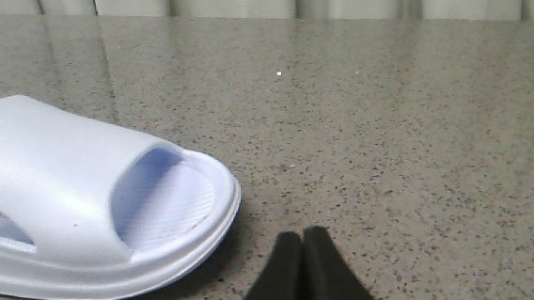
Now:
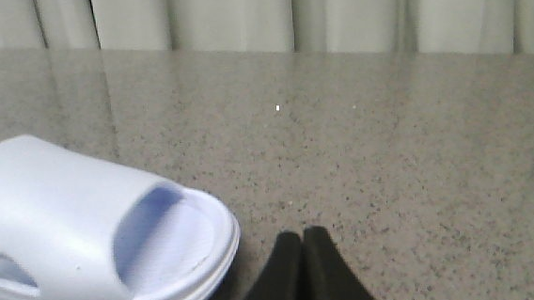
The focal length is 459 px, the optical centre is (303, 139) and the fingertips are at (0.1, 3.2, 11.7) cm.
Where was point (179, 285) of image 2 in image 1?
[178, 243]
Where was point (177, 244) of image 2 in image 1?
[177, 205]
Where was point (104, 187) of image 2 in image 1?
[101, 147]
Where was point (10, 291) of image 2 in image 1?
[8, 248]
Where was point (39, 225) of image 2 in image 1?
[35, 183]
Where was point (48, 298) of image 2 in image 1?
[46, 255]
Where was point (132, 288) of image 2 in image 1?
[130, 245]
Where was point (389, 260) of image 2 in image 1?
[393, 220]
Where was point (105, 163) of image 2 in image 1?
[104, 125]
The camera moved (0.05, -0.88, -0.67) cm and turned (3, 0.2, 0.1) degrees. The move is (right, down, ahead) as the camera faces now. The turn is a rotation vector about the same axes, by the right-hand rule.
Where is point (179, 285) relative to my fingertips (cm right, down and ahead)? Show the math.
In image 1: (178, 243)
Lens distortion: small
Corrected for the turn = (178, 243) rotated by (-3, -0.2, -0.1) degrees = (175, 269)
Disparity in y = 269 − 285 = -16 px
Pixels from centre = 269 − 139 = 130 px
Depth = (focal length × move down − pixels from centre × move ahead) / disparity = (459 × (-0.88) − 130 × (-0.67)) / (-16) = (-403.92 − (-87.1)) / (-16) = -316.82 / (-16) = 19.8 cm
Right of the camera = (x − centre x) × depth / focal length = (179 − 303) × 19.8 / 459 = -5.3 cm
Down from the camera = (y − centre y) × depth / focal length = (285 − 139) × 19.8 / 459 = 6.3 cm
From the fingertips = (right, down, depth) − fingertips = (-5.3, 6.3, 19.8) − (0.1, 3.2, 11.7) = (-5.4, 3.1, 8.1) cm
Would the fingertips close on that exact spot? no
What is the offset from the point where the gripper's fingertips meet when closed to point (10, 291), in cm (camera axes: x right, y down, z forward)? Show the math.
In image 1: (8, 248)
Lens distortion: small
Corrected for the turn = (8, 248) rotated by (-3, -0.2, -0.1) degrees = (2, 275)
Disparity in y = 275 − 291 = -16 px
Pixels from centre = 275 − 139 = 136 px
Depth = (focal length × move down − pixels from centre × move ahead) / disparity = (459 × (-0.88) − 136 × (-0.67)) / (-16) = (-403.92 − (-91.12)) / (-16) = -312.8 / (-16) = 19.6 cm
Right of the camera = (x − centre x) × depth / focal length = (10 − 303) × 19.6 / 459 = -12.5 cm
Down from the camera = (y − centre y) × depth / focal length = (291 − 139) × 19.6 / 459 = 6.5 cm
From the fingertips = (right, down, depth) − fingertips = (-12.5, 6.5, 19.6) − (0.1, 3.2, 11.7) = (-12.6, 3.3, 7.9) cm
Would the fingertips close on that exact spot? no
